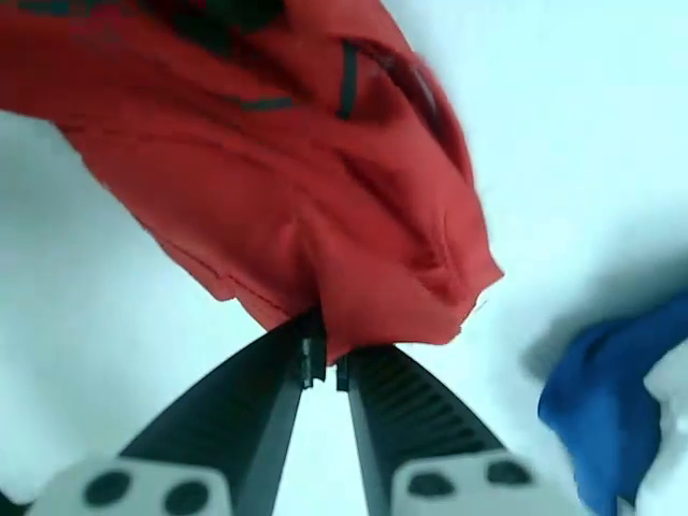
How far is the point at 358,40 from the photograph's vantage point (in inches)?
6.09

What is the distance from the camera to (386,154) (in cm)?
15.9

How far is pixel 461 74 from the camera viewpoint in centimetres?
17.4

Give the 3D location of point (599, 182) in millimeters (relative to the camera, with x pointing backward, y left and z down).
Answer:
(-189, -95, -30)

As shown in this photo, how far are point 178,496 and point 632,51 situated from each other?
7.53 inches

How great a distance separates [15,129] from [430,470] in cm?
19.2

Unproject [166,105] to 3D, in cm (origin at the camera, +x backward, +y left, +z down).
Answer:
(-16.0, 6.2, -5.0)

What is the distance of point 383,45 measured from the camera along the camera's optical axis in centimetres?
15.6

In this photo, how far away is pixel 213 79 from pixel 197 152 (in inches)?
0.95

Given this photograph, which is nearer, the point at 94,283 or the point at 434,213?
the point at 434,213

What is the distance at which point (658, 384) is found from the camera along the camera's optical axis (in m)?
0.177

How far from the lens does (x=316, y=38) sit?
154mm

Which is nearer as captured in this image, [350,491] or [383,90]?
[383,90]

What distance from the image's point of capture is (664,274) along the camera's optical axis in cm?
20.4

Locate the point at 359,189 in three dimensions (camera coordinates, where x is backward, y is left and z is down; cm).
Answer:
(-16.4, -0.2, -2.3)

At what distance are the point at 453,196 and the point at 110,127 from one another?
0.389 feet

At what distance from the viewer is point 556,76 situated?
6.84 inches

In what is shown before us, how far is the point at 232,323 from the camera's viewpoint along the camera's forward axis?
214 millimetres

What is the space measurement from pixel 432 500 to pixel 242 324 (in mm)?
156

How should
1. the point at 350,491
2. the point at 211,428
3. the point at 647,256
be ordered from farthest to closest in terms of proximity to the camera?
the point at 350,491
the point at 647,256
the point at 211,428

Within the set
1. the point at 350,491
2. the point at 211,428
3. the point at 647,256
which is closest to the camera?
the point at 211,428

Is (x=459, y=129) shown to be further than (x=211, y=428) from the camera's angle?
Yes
